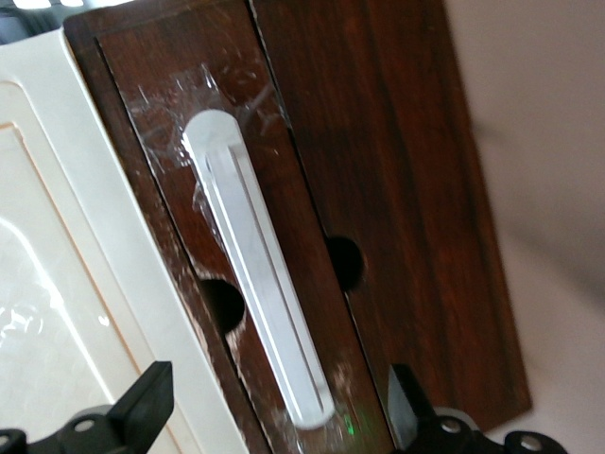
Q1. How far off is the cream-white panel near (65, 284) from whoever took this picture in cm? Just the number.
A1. 21.0

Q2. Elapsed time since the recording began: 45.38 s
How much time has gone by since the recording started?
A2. 45.38 seconds have gone by since the recording started.

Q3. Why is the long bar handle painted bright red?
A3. It's white, not red.

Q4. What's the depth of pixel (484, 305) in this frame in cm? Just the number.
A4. 28.1

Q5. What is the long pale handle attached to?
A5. The dark brown wooden front.

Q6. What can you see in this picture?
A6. A gripper's black jaws reach toward a dark brown wooden unit with a long white handle attached to it, beside a glossy cream-white panel and a pale wall.

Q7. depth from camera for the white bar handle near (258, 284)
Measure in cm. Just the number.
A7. 21.8

